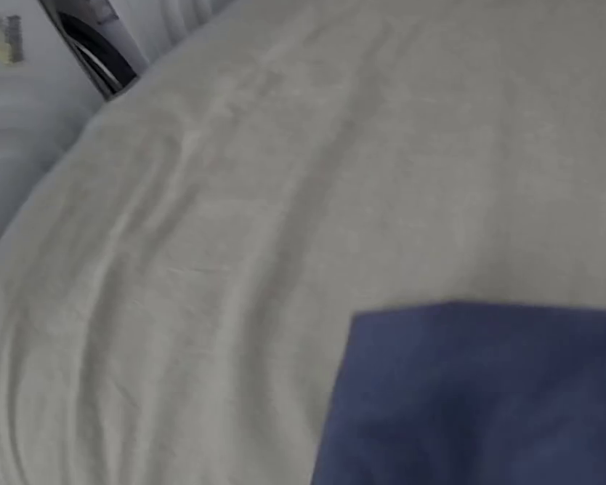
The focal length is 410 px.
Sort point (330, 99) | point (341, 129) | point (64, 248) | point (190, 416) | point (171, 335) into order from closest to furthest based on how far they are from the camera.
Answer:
point (190, 416) < point (171, 335) < point (341, 129) < point (330, 99) < point (64, 248)

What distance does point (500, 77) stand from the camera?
29.3cm

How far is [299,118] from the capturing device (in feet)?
1.127

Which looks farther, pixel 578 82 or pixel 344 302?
pixel 578 82

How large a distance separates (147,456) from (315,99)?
0.303 meters

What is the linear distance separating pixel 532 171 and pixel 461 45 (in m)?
0.178

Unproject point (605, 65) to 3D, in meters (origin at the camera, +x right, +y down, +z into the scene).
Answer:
(0.242, -0.162, 0.265)

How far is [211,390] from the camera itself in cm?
22.5

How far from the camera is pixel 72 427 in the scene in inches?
9.96

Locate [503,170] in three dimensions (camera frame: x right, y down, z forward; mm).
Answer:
(123, -49, 237)

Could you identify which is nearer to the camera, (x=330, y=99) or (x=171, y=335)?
(x=171, y=335)

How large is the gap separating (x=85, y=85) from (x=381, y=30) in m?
0.514

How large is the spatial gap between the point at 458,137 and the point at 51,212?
443 millimetres

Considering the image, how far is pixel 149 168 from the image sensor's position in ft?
1.292

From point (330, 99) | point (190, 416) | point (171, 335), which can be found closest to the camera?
point (190, 416)

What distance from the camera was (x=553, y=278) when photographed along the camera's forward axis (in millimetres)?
184

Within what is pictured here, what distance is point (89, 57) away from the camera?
700 mm

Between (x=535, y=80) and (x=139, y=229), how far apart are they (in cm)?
34.3

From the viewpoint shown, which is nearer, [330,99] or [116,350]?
[116,350]

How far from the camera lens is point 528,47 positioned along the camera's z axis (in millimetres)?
309

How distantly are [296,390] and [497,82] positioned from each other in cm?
27.2

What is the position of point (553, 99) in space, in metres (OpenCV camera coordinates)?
(0.179, -0.115, 0.259)

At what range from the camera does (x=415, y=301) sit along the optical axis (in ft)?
0.685
